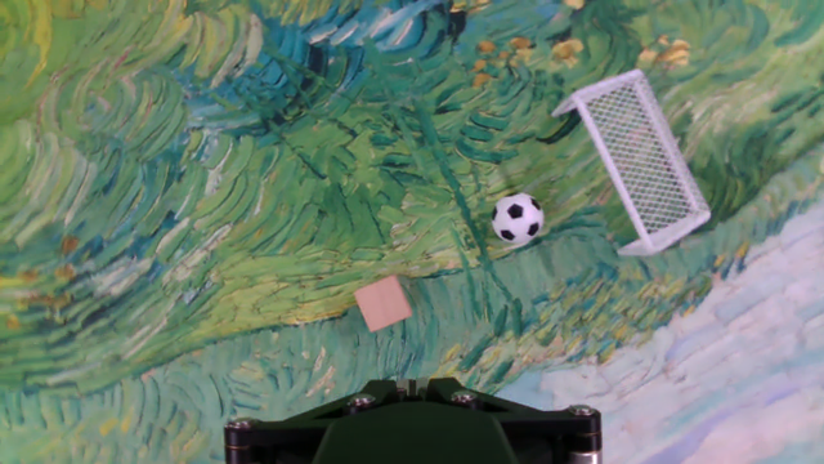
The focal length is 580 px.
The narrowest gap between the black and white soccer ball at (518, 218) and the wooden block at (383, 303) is 7 cm.
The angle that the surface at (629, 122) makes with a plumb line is 87°.
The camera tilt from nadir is 2°.
